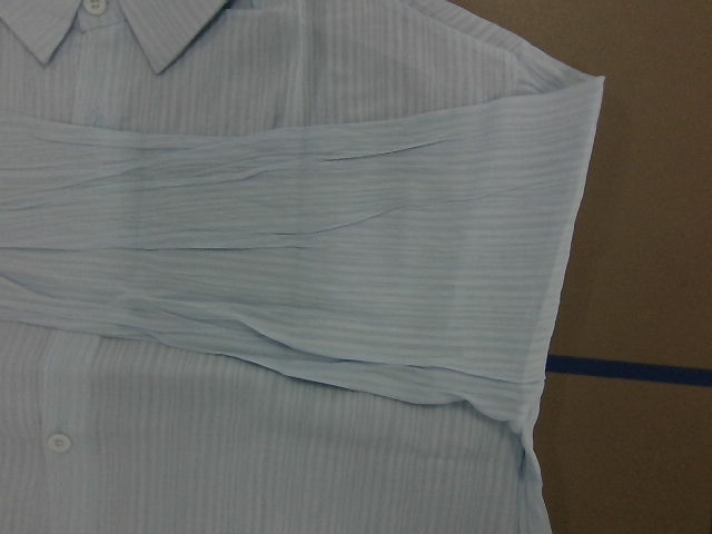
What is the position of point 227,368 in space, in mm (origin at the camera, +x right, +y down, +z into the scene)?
(-73, 58, 289)

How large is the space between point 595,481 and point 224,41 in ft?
1.08

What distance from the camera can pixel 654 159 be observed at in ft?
0.97

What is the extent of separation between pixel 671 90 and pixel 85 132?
1.113 feet

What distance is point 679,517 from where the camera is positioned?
0.29 m

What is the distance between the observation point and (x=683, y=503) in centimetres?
29.1

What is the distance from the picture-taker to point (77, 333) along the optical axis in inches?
11.46

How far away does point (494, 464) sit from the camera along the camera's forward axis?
0.29 m

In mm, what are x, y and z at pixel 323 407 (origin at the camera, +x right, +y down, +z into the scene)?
(-19, 80, 289)

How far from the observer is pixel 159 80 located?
29.8cm

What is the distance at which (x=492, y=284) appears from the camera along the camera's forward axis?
287 millimetres

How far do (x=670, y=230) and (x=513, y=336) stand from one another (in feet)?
0.37

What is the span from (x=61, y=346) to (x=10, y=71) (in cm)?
16.3

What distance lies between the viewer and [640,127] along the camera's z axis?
0.970ft

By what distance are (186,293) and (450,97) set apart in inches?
7.40

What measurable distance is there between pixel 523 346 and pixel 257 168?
17.9 centimetres

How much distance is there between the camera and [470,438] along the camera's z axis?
0.29 meters

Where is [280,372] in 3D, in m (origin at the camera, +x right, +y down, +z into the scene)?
(-0.043, 0.060, 0.289)
